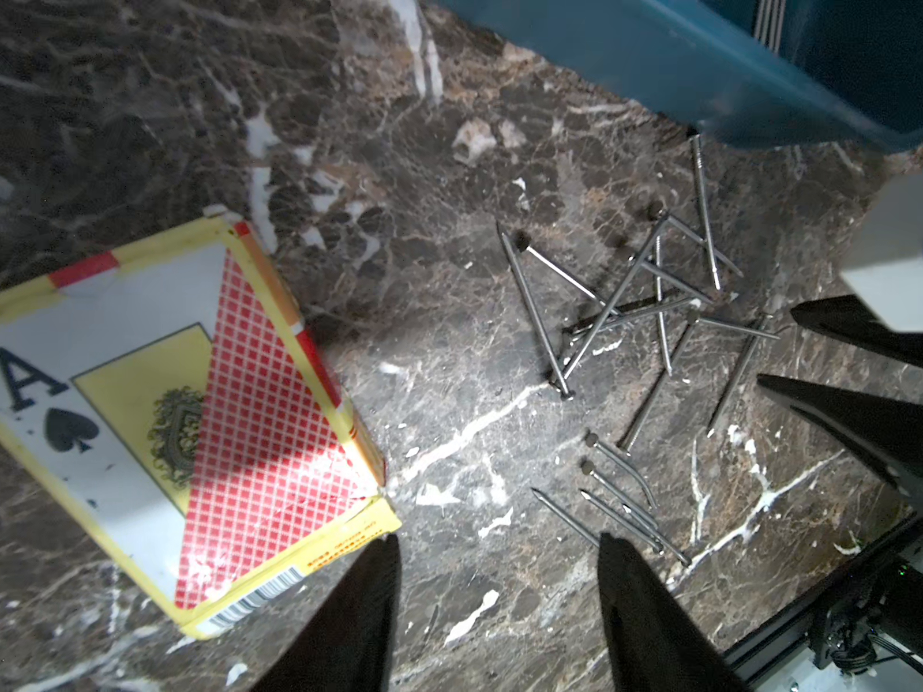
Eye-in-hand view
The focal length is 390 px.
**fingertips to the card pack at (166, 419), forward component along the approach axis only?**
About 19 mm along the axis.

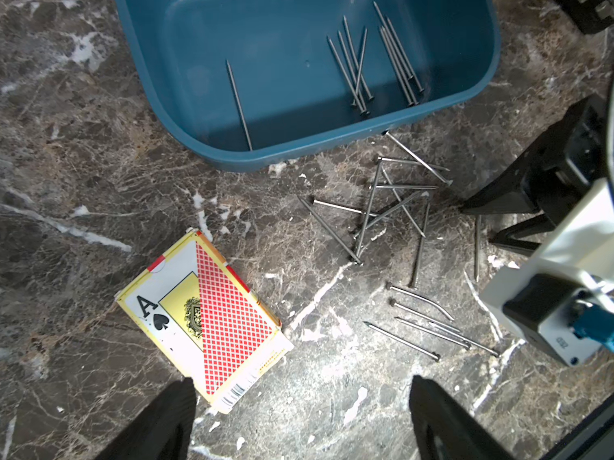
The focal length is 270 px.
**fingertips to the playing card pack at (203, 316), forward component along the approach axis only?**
About 83 mm along the axis.

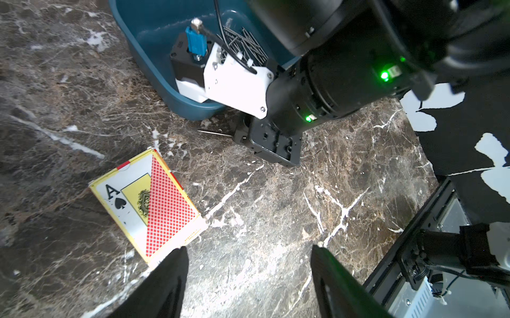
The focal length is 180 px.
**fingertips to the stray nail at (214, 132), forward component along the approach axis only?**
About 183 mm along the axis.

